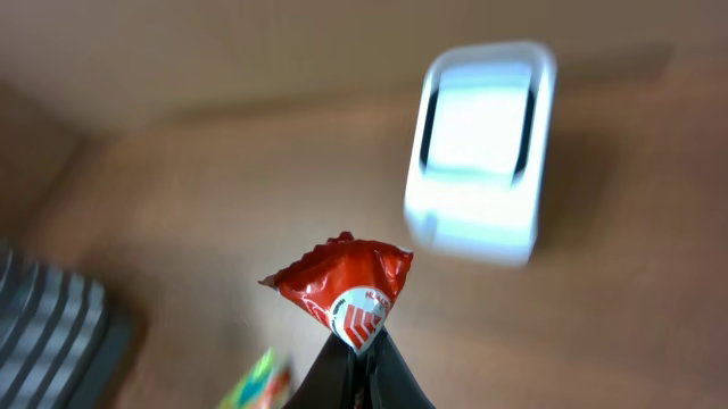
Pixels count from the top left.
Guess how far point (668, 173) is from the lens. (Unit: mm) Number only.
264
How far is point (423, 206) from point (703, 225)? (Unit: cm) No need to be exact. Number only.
18
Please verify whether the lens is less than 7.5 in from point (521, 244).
no
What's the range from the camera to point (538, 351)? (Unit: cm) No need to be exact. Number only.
24
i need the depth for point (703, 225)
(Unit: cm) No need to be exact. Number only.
24
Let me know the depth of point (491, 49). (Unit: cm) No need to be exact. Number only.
34
